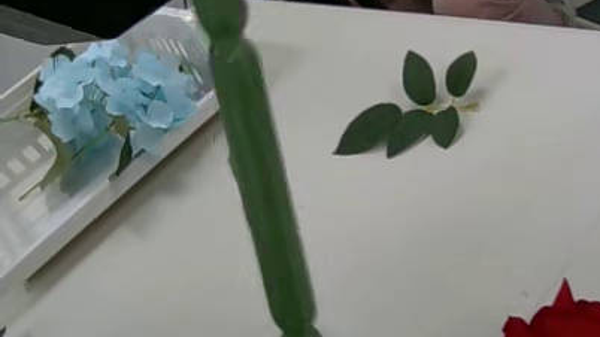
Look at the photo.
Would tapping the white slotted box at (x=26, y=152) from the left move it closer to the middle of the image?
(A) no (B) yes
B
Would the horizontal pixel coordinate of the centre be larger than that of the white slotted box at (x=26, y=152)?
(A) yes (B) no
A
